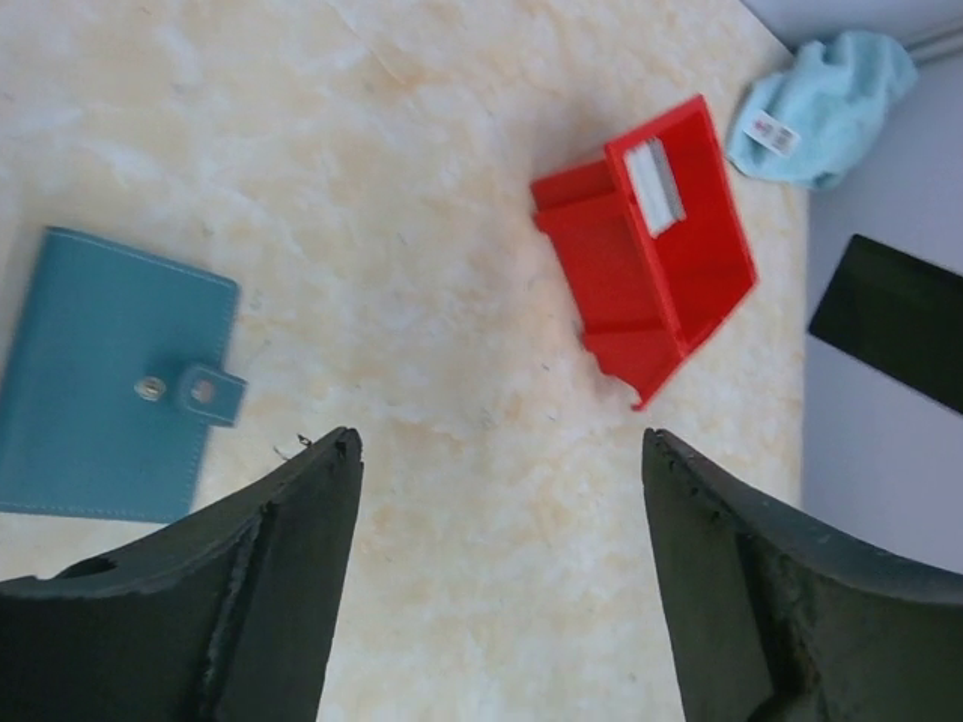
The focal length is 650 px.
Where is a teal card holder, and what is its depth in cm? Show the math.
Position in the image: (100, 378)
Endpoints: (84, 516), (160, 256)
Apparent size = √((160 - 84)² + (516 - 256)²) = 271 px
Physical size ≈ 10.3 cm
Depth = focal length · physical size / apparent size = 650 · 10.3 / 271 = 24.7 cm
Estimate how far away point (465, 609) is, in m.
0.383
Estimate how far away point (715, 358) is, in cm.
58.3
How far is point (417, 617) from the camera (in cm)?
36.0
